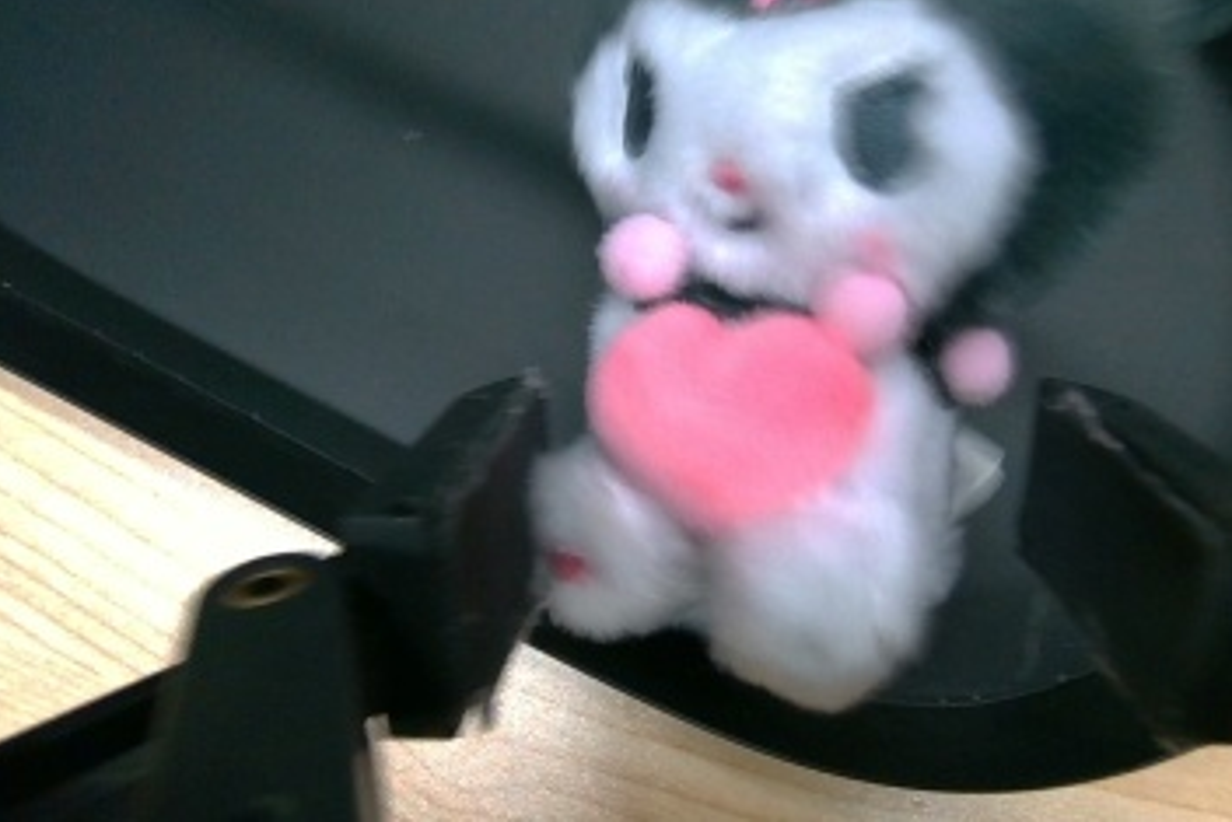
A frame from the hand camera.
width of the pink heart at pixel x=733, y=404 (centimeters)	2.3
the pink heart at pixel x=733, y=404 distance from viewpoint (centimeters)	6.9
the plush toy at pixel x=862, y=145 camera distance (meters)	0.078
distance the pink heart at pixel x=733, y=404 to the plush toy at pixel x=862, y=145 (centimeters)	3.1
